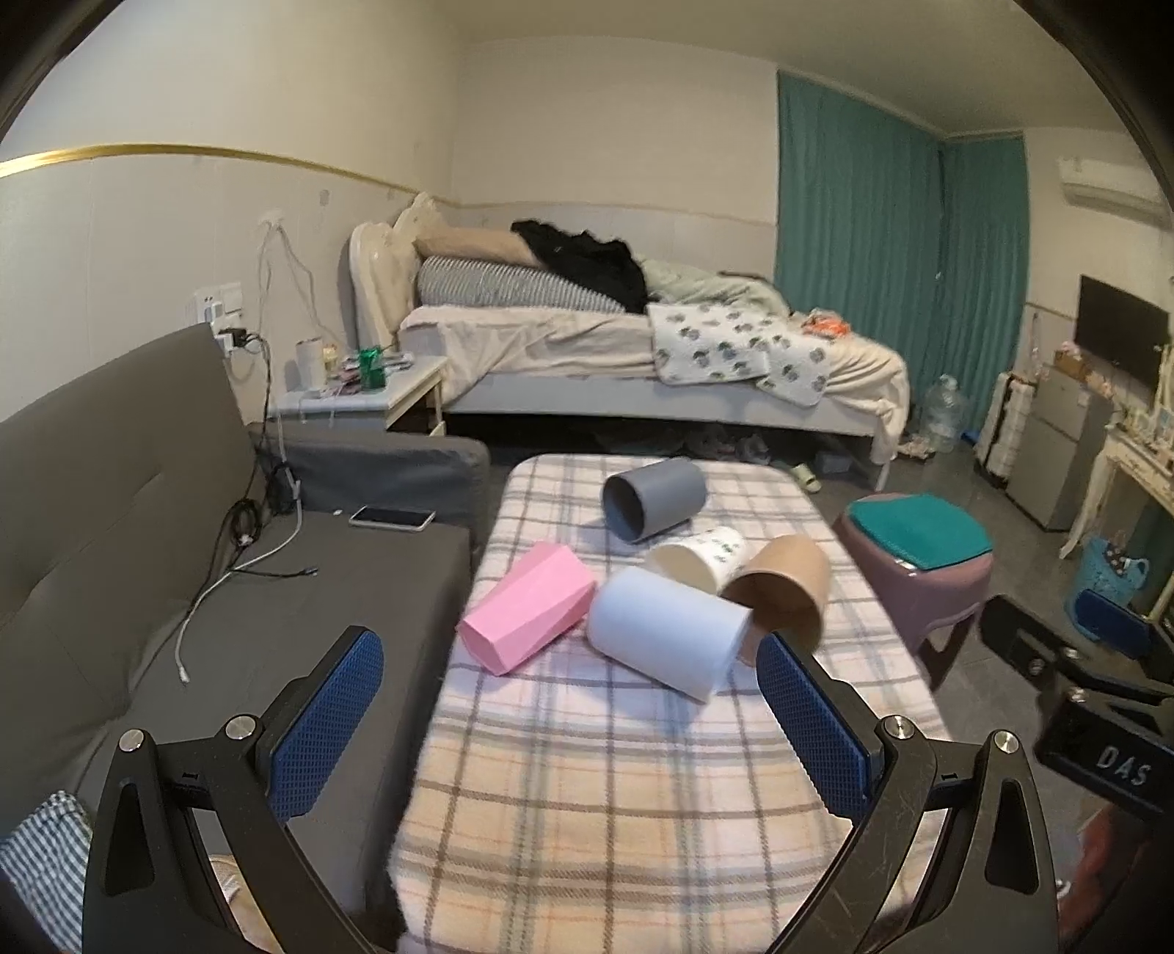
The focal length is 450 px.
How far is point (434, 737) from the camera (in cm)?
26.0
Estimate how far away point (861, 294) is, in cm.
254.1
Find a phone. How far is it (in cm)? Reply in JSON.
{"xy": [389, 518], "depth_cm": 83.7}
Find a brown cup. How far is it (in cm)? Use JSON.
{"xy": [789, 571], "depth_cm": 28.8}
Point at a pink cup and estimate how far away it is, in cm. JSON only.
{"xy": [544, 594], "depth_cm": 31.5}
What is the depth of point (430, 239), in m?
1.593
